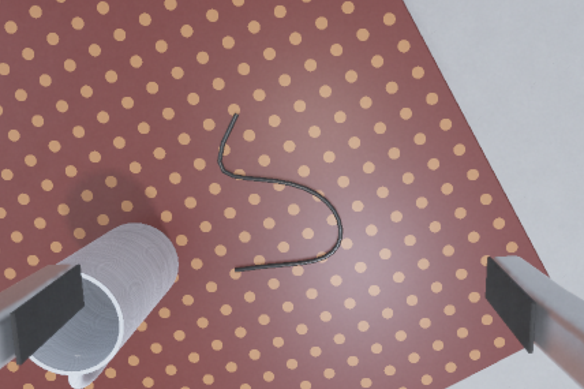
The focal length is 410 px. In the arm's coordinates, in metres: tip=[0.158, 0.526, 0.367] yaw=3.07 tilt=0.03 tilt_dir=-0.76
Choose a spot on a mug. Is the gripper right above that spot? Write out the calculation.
Mug: pixel (133, 287)
Spot straight below the gripper: (317, 149)
Error right in the image ≈ -0.138 m
Error up in the image ≈ -0.091 m
Image right, in the arm's axes = (cos(yaw), sin(yaw)) = (cos(3.07), sin(3.07)) = (-0.997, 0.072)
Image up, in the arm's axes = (-sin(yaw), cos(yaw)) = (-0.072, -0.997)
Move = error right * image right + error up * image up = -0.138 * (-0.997, 0.072) + (-0.091) * (-0.072, -0.997) = (0.144, 0.081) m
Goal = tip + move = (0.158, 0.526) + (0.144, 0.081) = (0.302, 0.607) m
Distance to move = sqrt(0.144^2 + 0.081^2) = 0.165 m
Lined up (within 0.02 m)? 0.165 >= 0.02, so no
